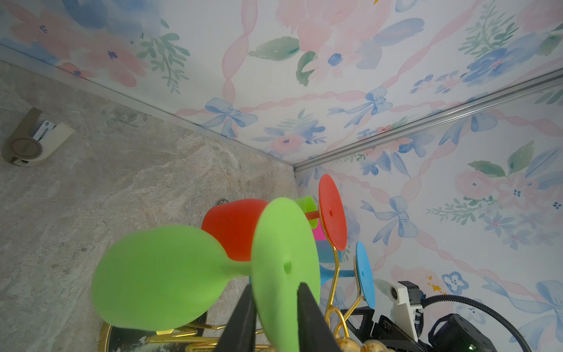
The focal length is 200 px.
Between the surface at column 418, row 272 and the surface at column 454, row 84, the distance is 55.9 centimeters.
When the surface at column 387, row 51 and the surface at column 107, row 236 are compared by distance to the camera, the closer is the surface at column 107, row 236.
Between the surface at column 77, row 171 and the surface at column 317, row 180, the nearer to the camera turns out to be the surface at column 77, row 171.
